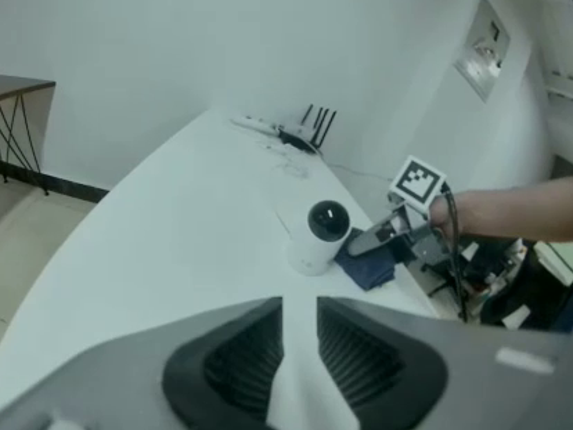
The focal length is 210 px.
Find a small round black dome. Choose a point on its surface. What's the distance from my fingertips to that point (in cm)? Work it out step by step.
Where the fingertips would meet: pixel (303, 294), depth: about 11.0 cm
Small round black dome: pixel (327, 220), depth: about 26.2 cm
Forward = object depth - fingertip depth = 26.2 - 11.0 = 15.2 cm
Right of the fingertips: about 4.0 cm
Down from the fingertips: about -2.5 cm
Distance = sqrt(forward^2 + right^2 + down^2) = sqrt(15.2^2 + 4.0^2 + (-2.5)^2) = 15.9 cm
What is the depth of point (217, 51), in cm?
84.2
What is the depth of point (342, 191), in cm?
66.6
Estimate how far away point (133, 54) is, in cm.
73.9
